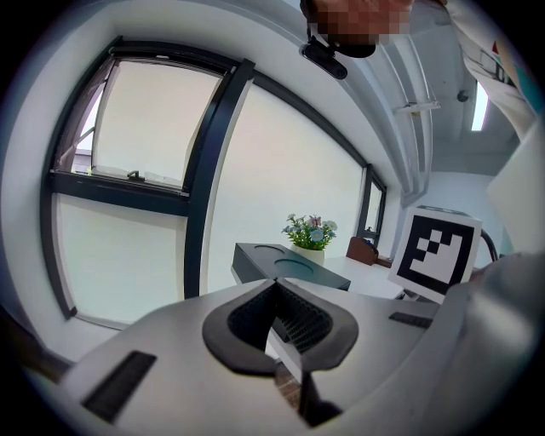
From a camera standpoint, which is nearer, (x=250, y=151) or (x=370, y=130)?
(x=250, y=151)

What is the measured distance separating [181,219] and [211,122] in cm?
46.7

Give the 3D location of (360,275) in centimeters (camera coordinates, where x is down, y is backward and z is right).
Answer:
(23.7, -43.6, 35.1)

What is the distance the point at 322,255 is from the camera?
0.39 metres

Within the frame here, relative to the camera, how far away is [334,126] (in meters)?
0.93

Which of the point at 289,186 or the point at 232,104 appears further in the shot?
the point at 289,186

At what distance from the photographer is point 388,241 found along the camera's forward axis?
1683 millimetres

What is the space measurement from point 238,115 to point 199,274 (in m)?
0.84

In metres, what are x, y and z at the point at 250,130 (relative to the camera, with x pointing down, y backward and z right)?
(-0.489, -0.642, -0.130)

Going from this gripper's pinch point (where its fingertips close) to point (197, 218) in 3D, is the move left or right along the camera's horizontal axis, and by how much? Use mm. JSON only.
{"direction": "left", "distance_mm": 332}

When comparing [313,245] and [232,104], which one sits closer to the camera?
[313,245]

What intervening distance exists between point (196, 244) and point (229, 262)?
0.24m

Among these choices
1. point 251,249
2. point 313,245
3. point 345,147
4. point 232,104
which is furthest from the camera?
point 345,147

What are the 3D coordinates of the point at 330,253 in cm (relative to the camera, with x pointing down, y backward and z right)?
(36.3, -119.7, 56.9)

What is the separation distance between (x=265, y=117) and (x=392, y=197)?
7.634 ft

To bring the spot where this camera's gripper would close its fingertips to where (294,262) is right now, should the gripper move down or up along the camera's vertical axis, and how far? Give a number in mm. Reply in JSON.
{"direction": "down", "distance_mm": 49}

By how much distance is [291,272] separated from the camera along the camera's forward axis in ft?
0.74

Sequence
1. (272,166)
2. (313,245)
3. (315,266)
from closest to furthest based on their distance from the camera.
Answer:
(315,266) → (313,245) → (272,166)

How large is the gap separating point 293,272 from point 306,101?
3.632 ft

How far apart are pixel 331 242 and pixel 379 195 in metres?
1.43

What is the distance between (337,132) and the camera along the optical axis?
0.97m

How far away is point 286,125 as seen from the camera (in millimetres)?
755

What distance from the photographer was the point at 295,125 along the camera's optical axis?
0.79 meters

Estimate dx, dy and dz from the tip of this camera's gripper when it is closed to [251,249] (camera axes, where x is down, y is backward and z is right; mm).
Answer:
(25, -189, -61)

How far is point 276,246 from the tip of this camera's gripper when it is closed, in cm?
26.5

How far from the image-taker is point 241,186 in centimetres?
66.4

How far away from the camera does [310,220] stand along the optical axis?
15.32 inches
